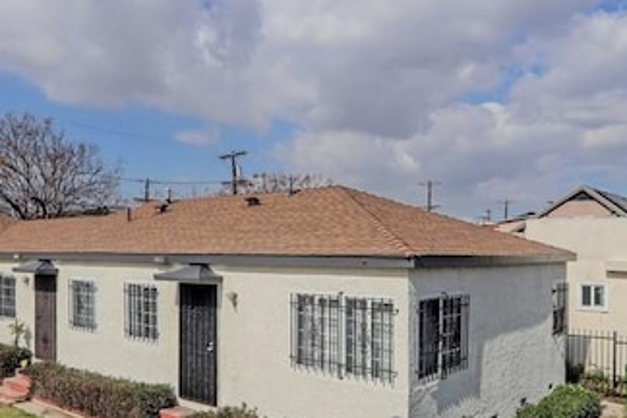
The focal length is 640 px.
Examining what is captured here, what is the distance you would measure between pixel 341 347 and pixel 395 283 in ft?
4.23

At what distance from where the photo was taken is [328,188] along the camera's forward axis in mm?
12945

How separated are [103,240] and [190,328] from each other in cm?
427

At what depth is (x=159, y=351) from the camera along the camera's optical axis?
39.2 ft

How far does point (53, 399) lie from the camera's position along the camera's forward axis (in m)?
13.0

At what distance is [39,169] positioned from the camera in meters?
37.0

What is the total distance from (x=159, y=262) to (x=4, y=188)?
93.9 ft

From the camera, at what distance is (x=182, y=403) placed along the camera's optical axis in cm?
1140

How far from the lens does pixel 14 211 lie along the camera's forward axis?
122 feet

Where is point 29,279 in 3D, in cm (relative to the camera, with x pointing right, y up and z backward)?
(-728, -182, -1577)

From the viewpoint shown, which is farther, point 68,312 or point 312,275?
point 68,312

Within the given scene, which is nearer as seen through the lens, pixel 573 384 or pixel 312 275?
pixel 312 275

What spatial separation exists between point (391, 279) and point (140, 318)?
240 inches

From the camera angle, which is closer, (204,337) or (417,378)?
(417,378)

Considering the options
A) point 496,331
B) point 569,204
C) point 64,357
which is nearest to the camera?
point 496,331

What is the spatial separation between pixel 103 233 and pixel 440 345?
950 cm

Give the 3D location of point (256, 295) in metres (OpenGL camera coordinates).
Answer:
(-0.95, -1.43, -10.29)

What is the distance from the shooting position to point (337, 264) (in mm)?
9193

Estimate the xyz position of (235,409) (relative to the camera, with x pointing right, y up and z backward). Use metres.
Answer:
(-1.31, -3.34, -10.20)

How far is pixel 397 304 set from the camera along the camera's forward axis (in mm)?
8617

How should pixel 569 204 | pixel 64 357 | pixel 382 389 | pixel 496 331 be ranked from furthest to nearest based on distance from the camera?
pixel 569 204
pixel 64 357
pixel 496 331
pixel 382 389

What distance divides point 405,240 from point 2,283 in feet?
41.1

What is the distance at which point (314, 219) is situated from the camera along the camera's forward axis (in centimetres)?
1138
